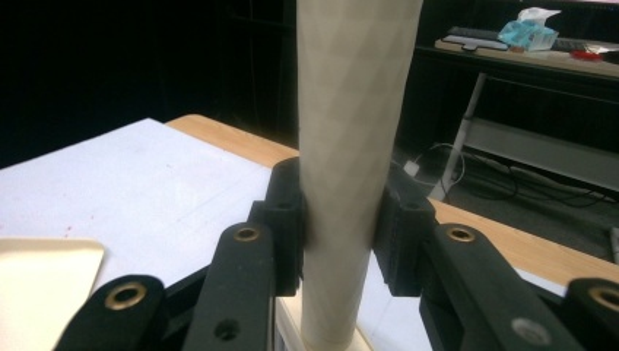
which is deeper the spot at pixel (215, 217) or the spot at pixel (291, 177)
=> the spot at pixel (215, 217)
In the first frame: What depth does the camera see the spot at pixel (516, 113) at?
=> 1.388 m
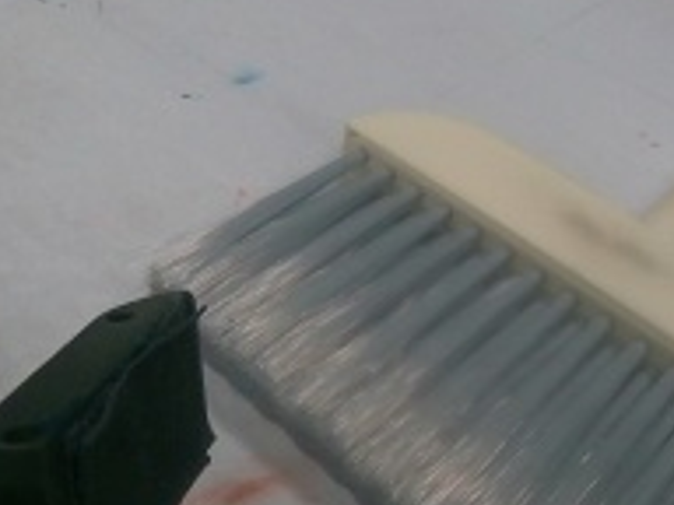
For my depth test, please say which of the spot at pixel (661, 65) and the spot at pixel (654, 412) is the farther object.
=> the spot at pixel (661, 65)
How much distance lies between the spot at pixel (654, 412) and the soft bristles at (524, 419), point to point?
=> 0.028 m
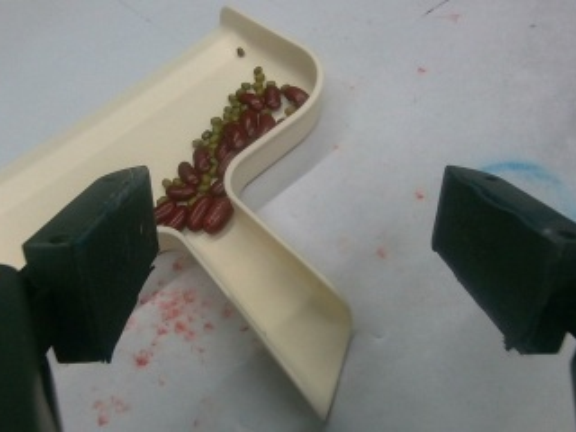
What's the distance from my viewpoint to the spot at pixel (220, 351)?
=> 0.134 m
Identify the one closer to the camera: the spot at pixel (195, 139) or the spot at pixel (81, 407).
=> the spot at pixel (81, 407)
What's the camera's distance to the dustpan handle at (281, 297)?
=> 0.141 m
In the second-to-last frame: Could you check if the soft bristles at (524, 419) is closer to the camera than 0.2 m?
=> yep
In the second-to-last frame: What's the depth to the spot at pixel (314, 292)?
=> 0.169 m
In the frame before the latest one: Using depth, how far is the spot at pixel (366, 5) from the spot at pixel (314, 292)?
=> 0.175 m
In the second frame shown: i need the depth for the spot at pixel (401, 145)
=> 0.199 m
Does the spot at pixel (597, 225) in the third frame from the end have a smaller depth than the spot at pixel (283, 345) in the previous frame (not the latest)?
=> nope
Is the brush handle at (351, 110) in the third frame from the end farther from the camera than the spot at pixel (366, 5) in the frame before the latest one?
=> nope
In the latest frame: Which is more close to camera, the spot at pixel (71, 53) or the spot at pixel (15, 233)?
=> the spot at pixel (15, 233)
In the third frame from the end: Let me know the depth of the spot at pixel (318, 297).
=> 0.104 m
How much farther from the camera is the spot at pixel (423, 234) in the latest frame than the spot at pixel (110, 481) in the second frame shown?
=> 0.072 m
